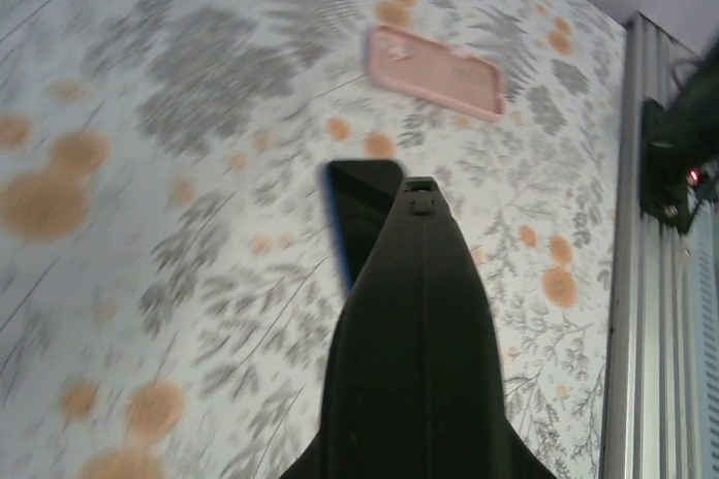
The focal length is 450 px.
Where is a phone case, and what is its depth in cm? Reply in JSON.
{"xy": [418, 66], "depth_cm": 45.8}
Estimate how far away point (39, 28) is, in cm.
31.4
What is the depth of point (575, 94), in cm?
56.4
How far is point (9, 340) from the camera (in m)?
0.239
